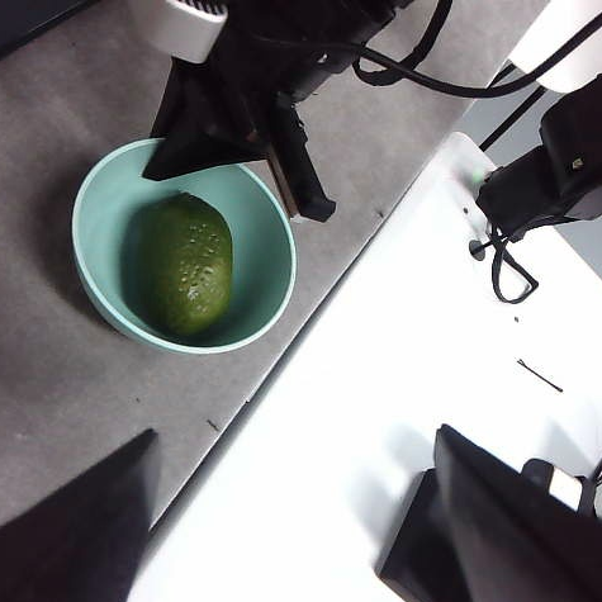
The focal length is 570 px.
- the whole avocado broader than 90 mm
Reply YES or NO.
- NO
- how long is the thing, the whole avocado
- 78 mm
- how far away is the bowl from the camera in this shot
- 319 mm
